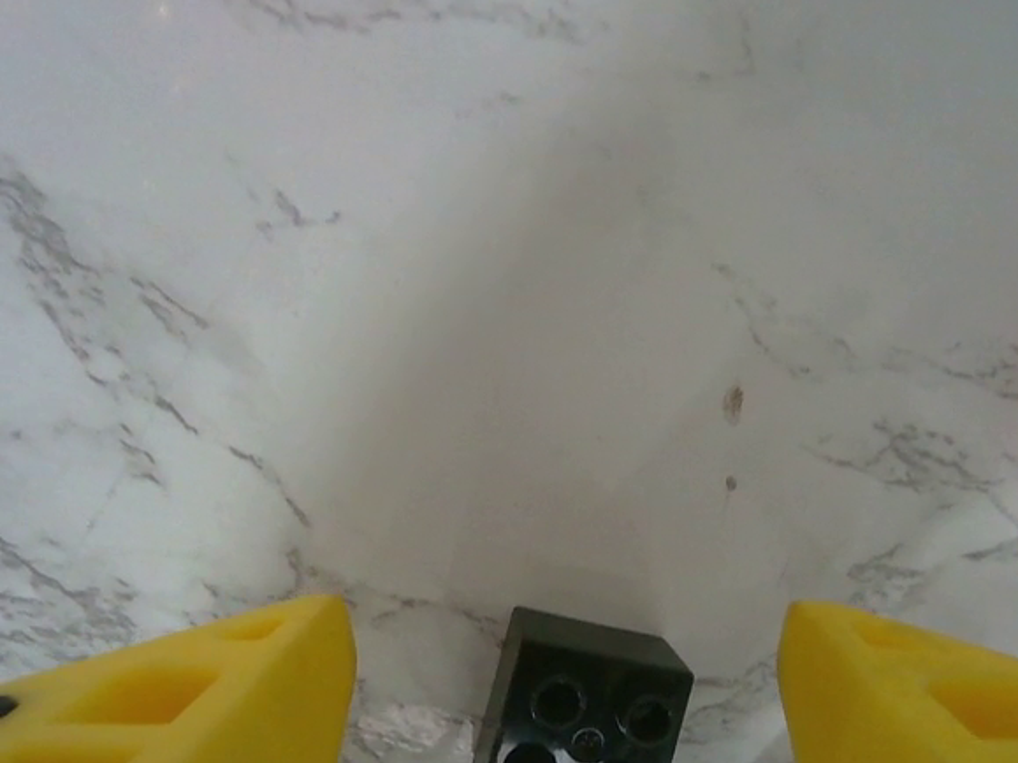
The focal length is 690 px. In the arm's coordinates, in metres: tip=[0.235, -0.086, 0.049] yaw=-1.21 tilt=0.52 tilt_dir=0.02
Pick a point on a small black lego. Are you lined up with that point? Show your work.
Small black lego: pixel (584, 716)
Going straight down, the gripper lands at: (529, 564)
Offset right in the picture ≈ 0.007 m
Offset up in the picture ≈ -0.022 m
Picture right, in the arm's axes = (cos(yaw), sin(yaw)) = (cos(-1.21), sin(-1.21)) = (0.353, -0.936)
Picture up, in the arm's axes = (-sin(yaw), cos(yaw)) = (0.936, 0.353)
Move = offset right · picture right + offset up · picture up = 0.007 · (0.353, -0.936) + (-0.022) · (0.936, 0.353) = (-0.018, -0.014) m
Target = tip + move = (0.235, -0.086) + (-0.018, -0.014) = (0.217, -0.100) m
Distance to move = √((-0.018)² + (-0.014)²) = 0.023 m
Lined up (within 0.02 m)? 0.023 ≥ 0.02, so no
